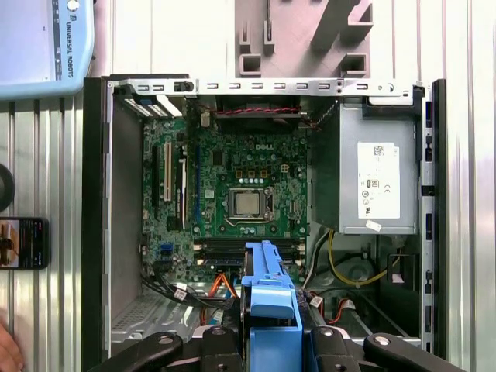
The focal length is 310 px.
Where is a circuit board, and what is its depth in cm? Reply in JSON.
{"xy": [215, 185], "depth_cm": 45.3}
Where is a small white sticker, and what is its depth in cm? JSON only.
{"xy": [377, 158], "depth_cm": 31.2}
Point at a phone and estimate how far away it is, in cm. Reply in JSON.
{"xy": [25, 251], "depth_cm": 45.8}
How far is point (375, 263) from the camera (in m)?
0.457
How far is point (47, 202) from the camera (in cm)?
47.2
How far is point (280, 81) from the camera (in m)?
0.299
